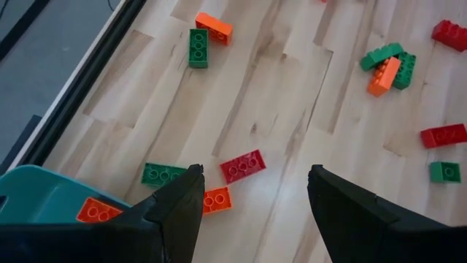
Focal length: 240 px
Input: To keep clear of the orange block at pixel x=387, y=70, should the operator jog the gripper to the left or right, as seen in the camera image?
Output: left
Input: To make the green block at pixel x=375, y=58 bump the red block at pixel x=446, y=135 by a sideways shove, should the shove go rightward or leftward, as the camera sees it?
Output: rightward
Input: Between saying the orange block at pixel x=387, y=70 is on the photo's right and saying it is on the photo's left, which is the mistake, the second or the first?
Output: the second
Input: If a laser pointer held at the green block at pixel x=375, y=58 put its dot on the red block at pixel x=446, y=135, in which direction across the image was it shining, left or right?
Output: right
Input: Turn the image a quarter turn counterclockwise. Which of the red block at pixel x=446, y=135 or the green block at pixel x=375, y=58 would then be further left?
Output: the green block
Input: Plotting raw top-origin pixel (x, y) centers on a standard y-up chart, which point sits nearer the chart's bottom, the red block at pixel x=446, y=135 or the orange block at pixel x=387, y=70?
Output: the orange block
